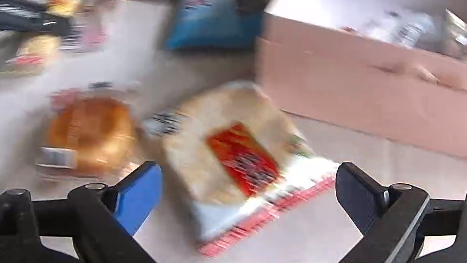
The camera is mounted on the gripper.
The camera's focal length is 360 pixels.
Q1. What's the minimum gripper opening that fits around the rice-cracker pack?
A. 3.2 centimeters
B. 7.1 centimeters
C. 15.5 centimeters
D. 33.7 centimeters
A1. B.

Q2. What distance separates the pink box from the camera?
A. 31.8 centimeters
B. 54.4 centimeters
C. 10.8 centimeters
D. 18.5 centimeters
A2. D.

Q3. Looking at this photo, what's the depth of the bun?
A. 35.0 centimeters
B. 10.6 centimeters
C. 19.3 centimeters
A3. C.

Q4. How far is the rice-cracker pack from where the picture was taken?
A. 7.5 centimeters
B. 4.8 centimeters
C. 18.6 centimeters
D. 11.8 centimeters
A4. C.

